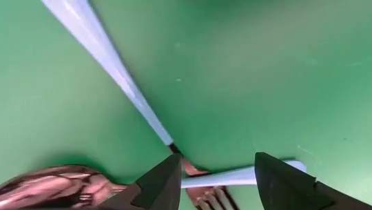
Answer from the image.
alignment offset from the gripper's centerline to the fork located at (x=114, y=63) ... left by 2 inches and up by 2 inches
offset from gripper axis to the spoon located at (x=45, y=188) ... left by 3 inches and down by 0 inches
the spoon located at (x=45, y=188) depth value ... 4 inches
